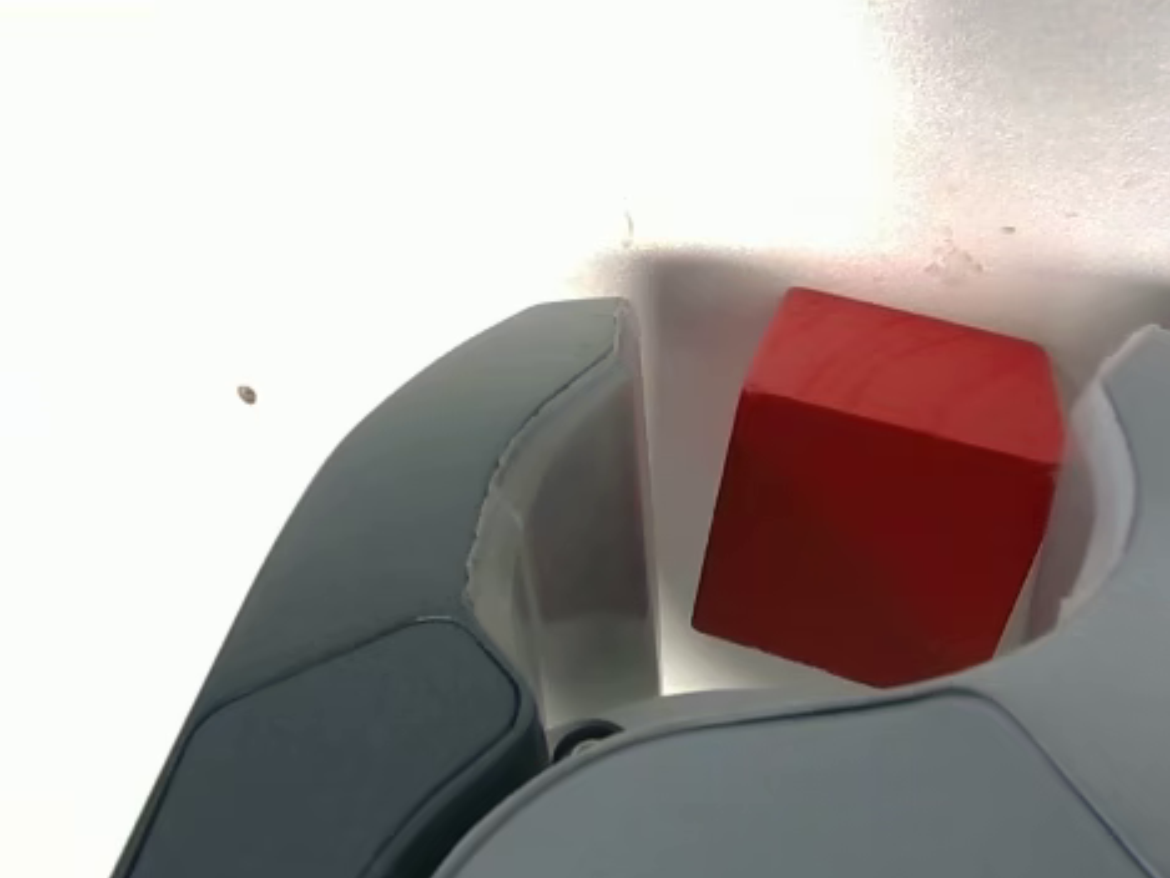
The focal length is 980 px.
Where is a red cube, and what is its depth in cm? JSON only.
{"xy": [884, 485], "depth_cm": 11.6}
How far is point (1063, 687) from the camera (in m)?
0.061
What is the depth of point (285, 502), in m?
0.207
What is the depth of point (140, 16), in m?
0.169
